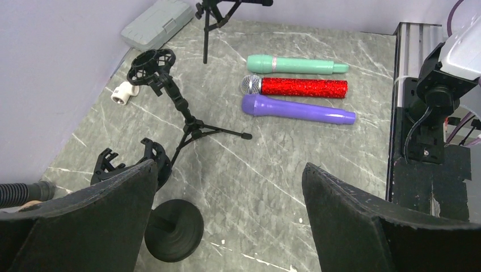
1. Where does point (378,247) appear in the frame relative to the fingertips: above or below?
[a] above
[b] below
[b] below
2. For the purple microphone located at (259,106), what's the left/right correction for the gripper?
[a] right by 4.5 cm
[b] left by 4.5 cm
[a] right by 4.5 cm
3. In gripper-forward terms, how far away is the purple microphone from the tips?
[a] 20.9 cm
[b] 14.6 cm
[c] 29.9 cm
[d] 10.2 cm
[c] 29.9 cm
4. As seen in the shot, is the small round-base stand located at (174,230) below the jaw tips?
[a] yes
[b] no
[a] yes
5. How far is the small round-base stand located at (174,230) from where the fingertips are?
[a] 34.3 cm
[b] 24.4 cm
[a] 34.3 cm
